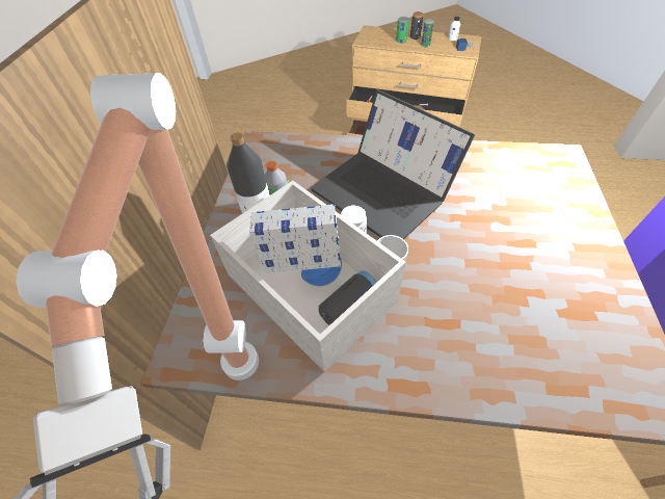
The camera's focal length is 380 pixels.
Measured point to point, the laptop at pixel <398, 167> and the box at pixel <296, 238> are 53.4 cm apart.
The photo places the laptop at pixel <398, 167> at a depth of 122.0 cm.
The distance between the lens and the bottle at pixel <246, 174> is 93.3 cm.
The bottle at pixel <246, 174> and the point at <242, 163> are 2.7 cm apart.
The jar at pixel <345, 296> has a depth from the camera of 89.3 cm.
The photo places the box at pixel <296, 238> at a depth of 84.2 cm.
The photo places the point at <151, 483> at a depth of 40.6 cm.
